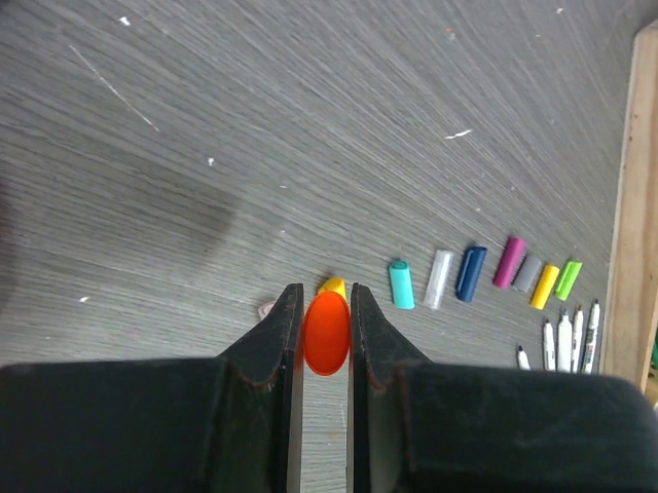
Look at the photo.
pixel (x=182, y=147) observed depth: 15.9 cm
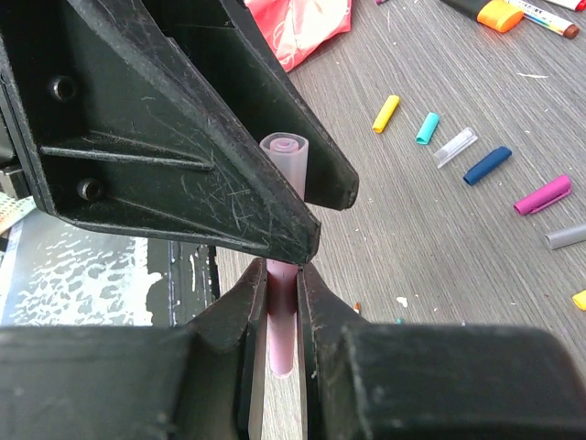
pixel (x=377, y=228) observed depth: 34.7 cm
